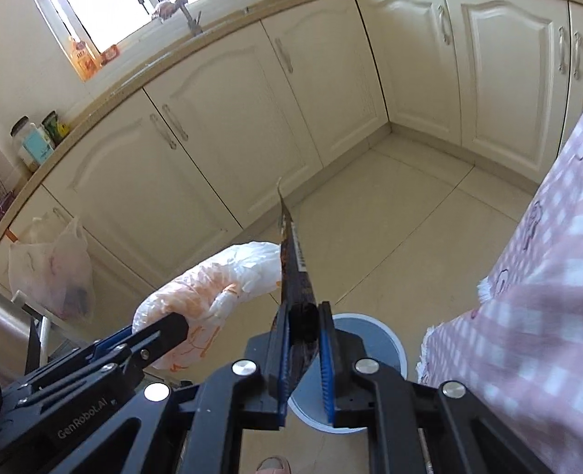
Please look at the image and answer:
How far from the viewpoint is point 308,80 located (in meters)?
0.925

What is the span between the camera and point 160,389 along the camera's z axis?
2.61 inches

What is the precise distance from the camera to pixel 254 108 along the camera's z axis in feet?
2.903

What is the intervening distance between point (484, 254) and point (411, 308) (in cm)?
30.8

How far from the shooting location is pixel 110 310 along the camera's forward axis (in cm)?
94.6

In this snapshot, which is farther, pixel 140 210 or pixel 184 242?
pixel 184 242

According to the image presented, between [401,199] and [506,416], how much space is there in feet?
3.298

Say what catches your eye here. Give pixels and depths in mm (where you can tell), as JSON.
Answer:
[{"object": "black snack wrapper", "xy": [296, 274], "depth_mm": 119}, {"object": "plastic bag", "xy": [54, 274]}]

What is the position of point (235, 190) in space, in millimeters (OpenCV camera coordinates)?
(-203, -171, 1014)

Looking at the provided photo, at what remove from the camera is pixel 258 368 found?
0.078 meters

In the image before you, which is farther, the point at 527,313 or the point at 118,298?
the point at 118,298

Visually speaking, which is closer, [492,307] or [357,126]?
[492,307]

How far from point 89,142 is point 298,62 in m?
0.732

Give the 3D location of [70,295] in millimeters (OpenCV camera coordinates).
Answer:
(-701, 181, 681)

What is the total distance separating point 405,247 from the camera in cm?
89.1

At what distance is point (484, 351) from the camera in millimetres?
137

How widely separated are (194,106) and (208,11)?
770 millimetres

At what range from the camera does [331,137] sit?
112.3 centimetres
